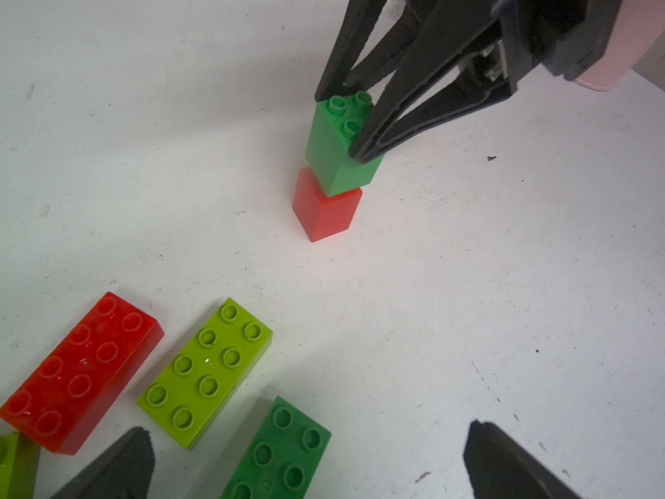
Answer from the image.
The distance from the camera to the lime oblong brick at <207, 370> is 16 centimetres.
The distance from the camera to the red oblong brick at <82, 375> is 15 centimetres.
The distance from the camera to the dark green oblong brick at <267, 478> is 14 centimetres.
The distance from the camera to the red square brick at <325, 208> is 20 centimetres.
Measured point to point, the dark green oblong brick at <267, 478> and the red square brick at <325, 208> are 14 centimetres apart.
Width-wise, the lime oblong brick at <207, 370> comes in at 3 centimetres.
